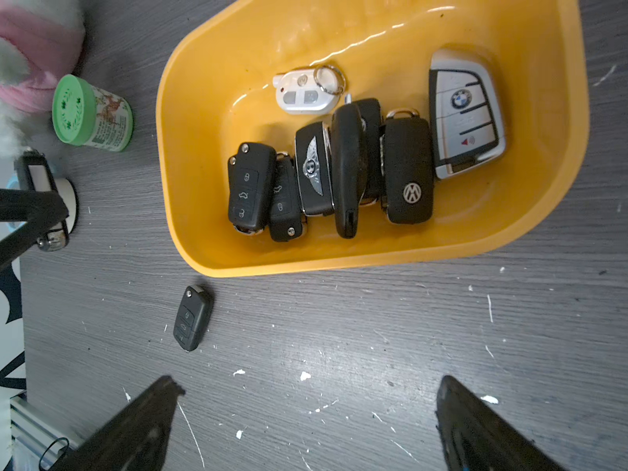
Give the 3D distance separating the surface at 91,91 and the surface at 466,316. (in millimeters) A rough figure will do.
414

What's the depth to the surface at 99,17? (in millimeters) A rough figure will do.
356

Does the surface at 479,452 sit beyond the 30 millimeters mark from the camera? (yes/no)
yes

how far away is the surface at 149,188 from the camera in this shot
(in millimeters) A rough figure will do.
327

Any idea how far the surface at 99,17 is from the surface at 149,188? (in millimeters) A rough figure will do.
237

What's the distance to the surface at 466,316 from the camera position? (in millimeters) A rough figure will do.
178

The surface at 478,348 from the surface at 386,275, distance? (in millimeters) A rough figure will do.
74

